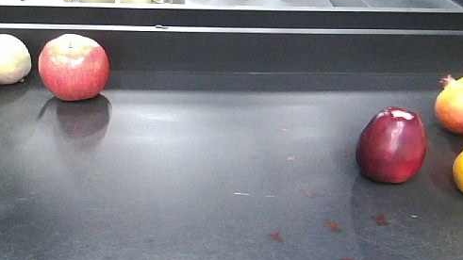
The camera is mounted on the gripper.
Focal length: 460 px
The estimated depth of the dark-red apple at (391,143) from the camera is 52.2 cm.
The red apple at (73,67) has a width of 10.1 cm.
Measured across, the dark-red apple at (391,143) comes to 7.5 cm.
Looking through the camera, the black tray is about 49.2 cm away.
